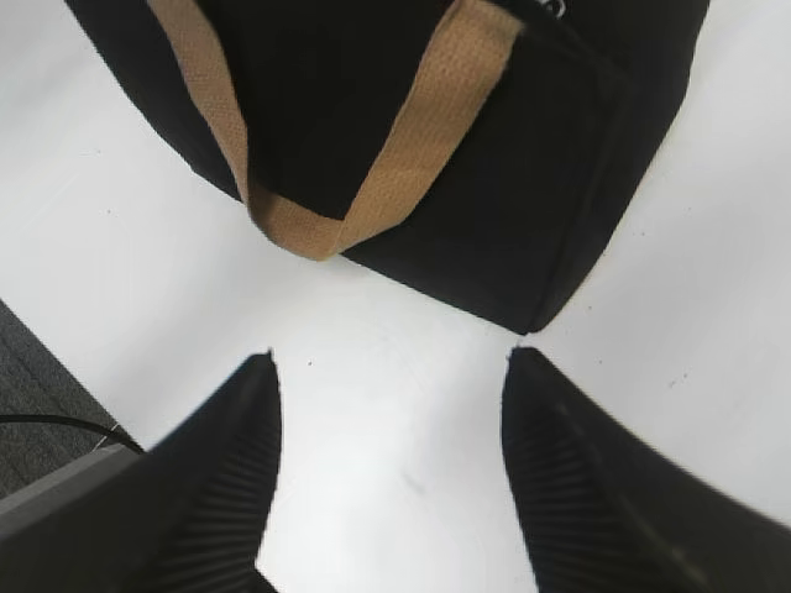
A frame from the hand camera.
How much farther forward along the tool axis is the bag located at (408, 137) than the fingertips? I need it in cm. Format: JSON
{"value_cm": 12.2}
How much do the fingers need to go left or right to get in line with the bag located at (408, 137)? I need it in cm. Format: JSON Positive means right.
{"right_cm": 0.8}
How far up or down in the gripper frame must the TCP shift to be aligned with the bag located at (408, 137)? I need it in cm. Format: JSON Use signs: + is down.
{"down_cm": -2.7}
